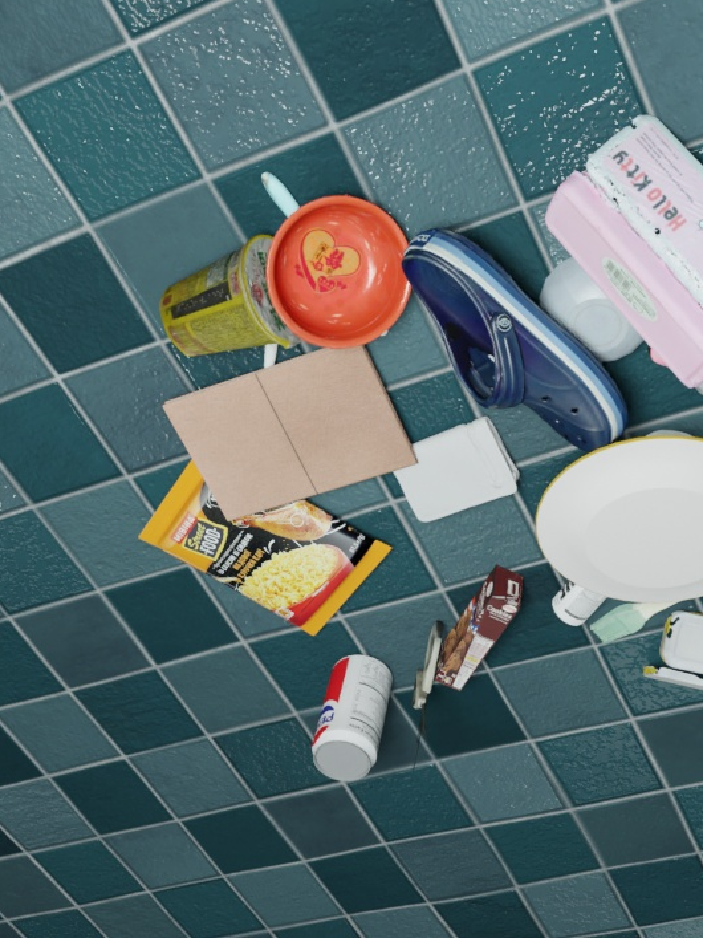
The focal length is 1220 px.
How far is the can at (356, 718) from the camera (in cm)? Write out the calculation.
Edges: (365, 654), (337, 781)
Physical size parallel to the image plane ~ 14.3 cm
Size in the image = sqrt((365 - 337)**2 + (781 - 654)**2) = 130 px
Depth = focal length * physical size / size in the image = 1220 * 14.3 / 130 = 134.2 cm
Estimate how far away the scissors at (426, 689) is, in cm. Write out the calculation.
Edges: (441, 620), (418, 738)
Physical size parallel to the image plane ~ 12.9 cm
Size in the image = sqrt((441 - 418)**2 + (738 - 620)**2) = 120 px
Depth = focal length * physical size / size in the image = 1220 * 12.9 / 120 = 131.2 cm
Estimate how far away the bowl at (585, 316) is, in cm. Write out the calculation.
Edges: (550, 272), (625, 356)
Physical size parallel to the image plane ~ 9.9 cm
Size in the image = sqrt((625 - 550)**2 + (356 - 272)**2) = 113 px
Depth = focal length * physical size / size in the image = 1220 * 9.9 / 113 = 106.9 cm
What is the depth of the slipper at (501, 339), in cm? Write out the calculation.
Edges: (408, 242), (615, 440)
Physical size parallel to the image plane ~ 25.0 cm
Size in the image = sqrt((615 - 408)**2 + (440 - 242)**2) = 286 px
Depth = focal length * physical size / size in the image = 1220 * 25.0 / 286 = 106.6 cm
